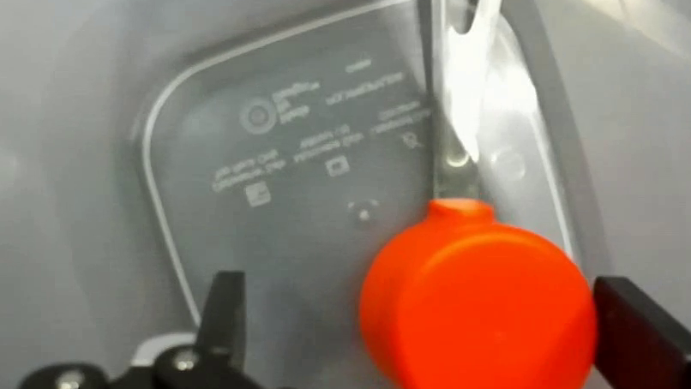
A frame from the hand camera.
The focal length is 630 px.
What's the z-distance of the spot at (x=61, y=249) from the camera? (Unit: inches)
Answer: 6.9 inches.
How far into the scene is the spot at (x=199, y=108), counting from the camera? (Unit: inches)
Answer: 7.0 inches.
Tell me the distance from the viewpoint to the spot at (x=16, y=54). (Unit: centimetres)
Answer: 17.1 centimetres.
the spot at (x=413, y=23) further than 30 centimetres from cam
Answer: No.
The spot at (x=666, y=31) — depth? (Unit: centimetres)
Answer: 19.0 centimetres.
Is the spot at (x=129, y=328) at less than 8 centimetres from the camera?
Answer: No.
